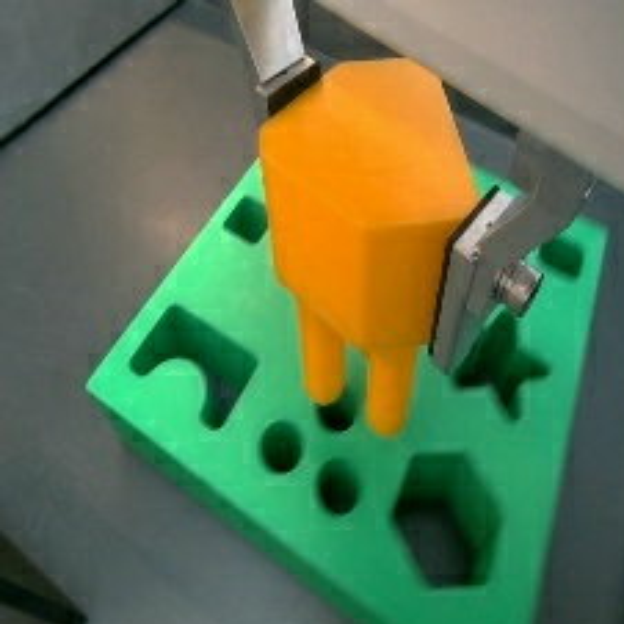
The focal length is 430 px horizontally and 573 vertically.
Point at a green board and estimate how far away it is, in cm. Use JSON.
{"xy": [432, 539], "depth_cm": 24.4}
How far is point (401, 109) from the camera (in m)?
0.136
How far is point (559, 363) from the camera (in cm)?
23.7
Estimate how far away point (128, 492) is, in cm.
25.0
